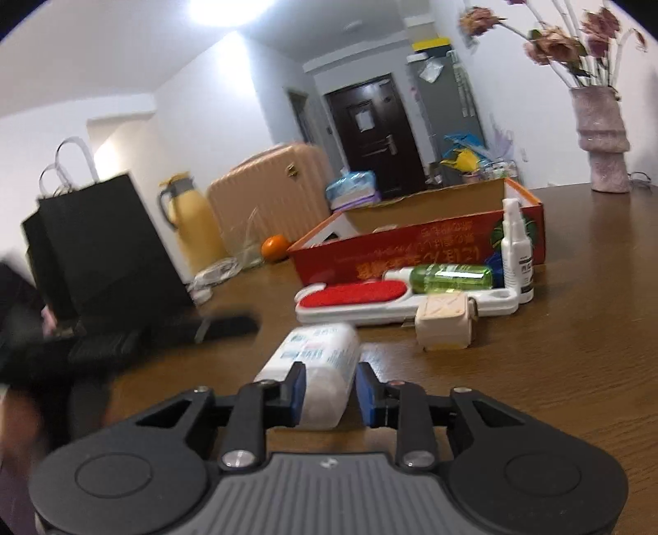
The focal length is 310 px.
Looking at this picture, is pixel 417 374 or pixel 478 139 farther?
pixel 478 139

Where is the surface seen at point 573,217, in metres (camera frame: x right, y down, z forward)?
(0.402, -0.133, 0.377)

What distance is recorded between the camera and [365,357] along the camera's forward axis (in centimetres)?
26.3

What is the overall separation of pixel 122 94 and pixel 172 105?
67.5 centimetres

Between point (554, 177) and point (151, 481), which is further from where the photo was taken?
point (554, 177)

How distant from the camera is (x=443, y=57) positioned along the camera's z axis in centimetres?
216.5

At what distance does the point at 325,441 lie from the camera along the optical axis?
19.1 cm

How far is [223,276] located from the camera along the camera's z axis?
2.253 feet

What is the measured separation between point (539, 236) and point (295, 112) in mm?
3846

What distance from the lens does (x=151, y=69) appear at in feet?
6.972

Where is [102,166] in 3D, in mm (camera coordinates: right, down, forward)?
(-3450, -1970, 3330)

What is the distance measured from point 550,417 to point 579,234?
329mm

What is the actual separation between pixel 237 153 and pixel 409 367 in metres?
3.120

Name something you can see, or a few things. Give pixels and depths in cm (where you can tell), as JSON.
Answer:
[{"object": "vase", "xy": [602, 139]}, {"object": "small carton", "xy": [444, 326], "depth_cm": 22.5}, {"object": "box", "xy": [419, 251], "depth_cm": 34.5}, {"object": "counter", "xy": [576, 329], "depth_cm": 18.7}, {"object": "spray bottle", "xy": [515, 251], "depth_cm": 22.8}, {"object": "lint brush", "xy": [370, 300], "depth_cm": 29.7}]

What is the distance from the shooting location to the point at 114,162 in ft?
10.576

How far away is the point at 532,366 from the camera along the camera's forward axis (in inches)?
7.06

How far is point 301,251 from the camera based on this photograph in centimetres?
40.4

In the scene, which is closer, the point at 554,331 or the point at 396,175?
the point at 554,331
